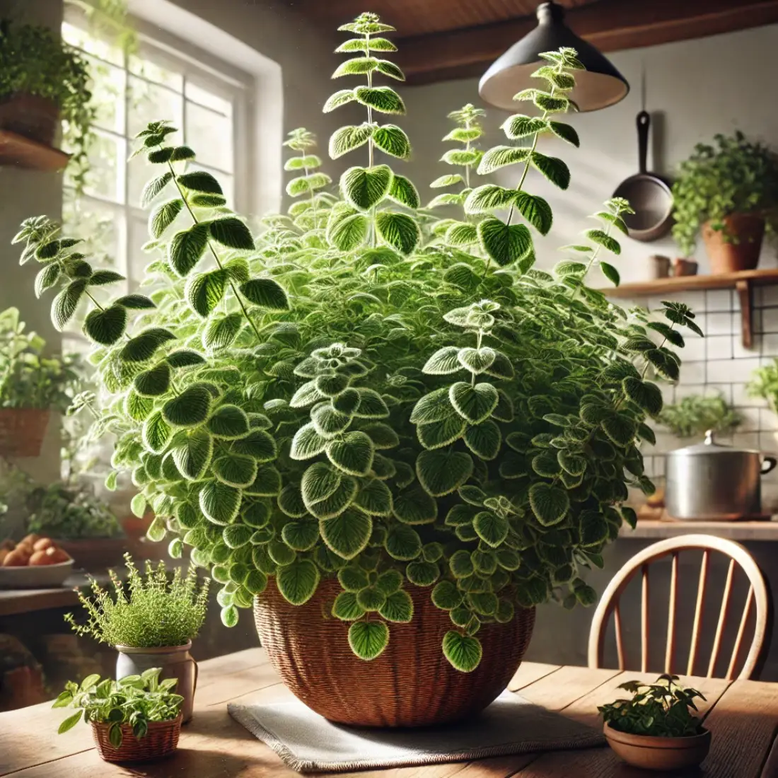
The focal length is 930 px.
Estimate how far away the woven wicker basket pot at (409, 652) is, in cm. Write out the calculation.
Opposite edges: (254, 619), (531, 637)
True span ≈ 28.0 cm
Span in pixels = sqrt((531 - 254)^2 + (637 - 619)^2) = 278 px
Distance = focal length * true span / span in pixels = 930 * 28.0 / 278 = 93.7 cm
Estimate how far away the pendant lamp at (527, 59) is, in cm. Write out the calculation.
Opposite edges: (478, 85), (629, 85)
True span ≈ 32.2 cm
Span in pixels = 629 - 478 = 151 px
Distance = focal length * true span / span in pixels = 930 * 32.2 / 151 = 198.3 cm
